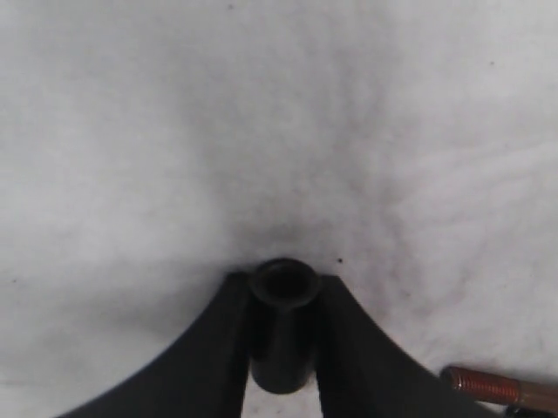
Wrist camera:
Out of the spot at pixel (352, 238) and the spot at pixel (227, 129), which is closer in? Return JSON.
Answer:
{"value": "spot at pixel (227, 129)"}
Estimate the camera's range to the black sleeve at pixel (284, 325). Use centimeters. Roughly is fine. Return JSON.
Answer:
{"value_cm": 10}
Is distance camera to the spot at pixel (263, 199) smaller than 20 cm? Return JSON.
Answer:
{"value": true}
